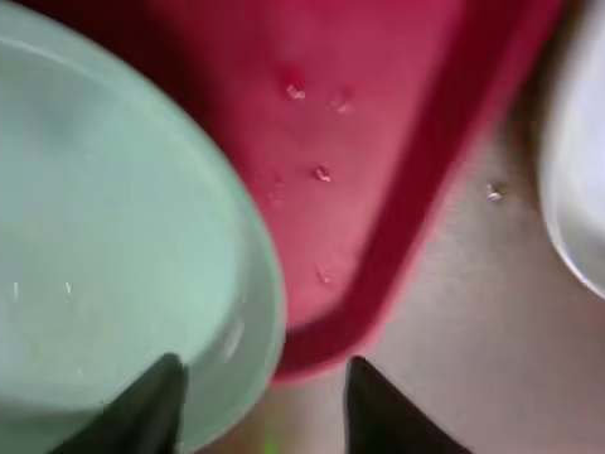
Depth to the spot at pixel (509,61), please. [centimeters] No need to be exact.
10 centimeters
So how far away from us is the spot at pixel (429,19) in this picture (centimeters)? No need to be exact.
11 centimeters
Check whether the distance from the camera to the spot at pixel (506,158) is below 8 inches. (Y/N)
Y
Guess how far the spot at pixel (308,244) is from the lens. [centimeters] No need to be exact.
15 centimeters
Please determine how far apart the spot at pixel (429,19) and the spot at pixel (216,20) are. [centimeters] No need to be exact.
6 centimeters
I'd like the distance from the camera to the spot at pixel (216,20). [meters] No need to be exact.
0.11 meters
